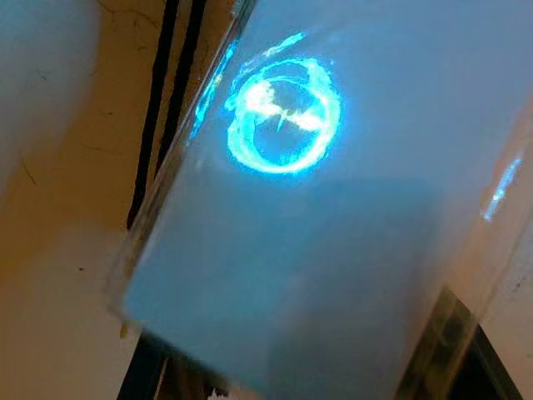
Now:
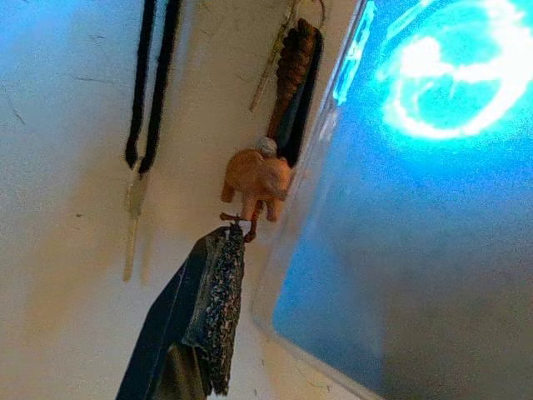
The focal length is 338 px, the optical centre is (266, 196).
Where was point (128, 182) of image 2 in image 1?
[127, 244]
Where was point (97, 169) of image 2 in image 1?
[98, 231]
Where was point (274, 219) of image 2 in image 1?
moved
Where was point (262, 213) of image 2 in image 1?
moved
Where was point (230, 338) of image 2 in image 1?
on the gripper
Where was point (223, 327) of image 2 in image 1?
on the gripper
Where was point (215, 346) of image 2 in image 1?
on the gripper
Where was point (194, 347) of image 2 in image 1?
out of view
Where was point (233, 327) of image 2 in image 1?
on the gripper
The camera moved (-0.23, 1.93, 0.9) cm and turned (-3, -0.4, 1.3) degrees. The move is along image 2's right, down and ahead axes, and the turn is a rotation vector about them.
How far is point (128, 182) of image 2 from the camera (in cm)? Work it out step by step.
In image 1: (127, 244)
Lens distortion: small
Without the rotation = (127, 244) rotated by (3, 0.4, -1.3) degrees = (132, 229)
Disparity in y = 229 - 182 = 47 px
Pixels from centre = 229 - 196 = 33 px
Depth = (focal length * move down - pixels from centre * move ahead) / disparity = (338 * 1.93 - 33 * 0.9) / 47 = (652.34 - 29.7) / 47 = 622.64 / 47 = 13.2 cm
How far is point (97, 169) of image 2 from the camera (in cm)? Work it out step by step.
In image 1: (98, 231)
Lens distortion: small
Without the rotation = (98, 231) rotated by (3, 0.4, -1.3) degrees = (102, 217)
Disparity in y = 217 - 169 = 48 px
Pixels from centre = 217 - 196 = 21 px
Depth = (focal length * move down - pixels from centre * move ahead) / disparity = (338 * 1.93 - 21 * 0.9) / 48 = (652.34 - 18.9) / 48 = 633.44 / 48 = 13.2 cm
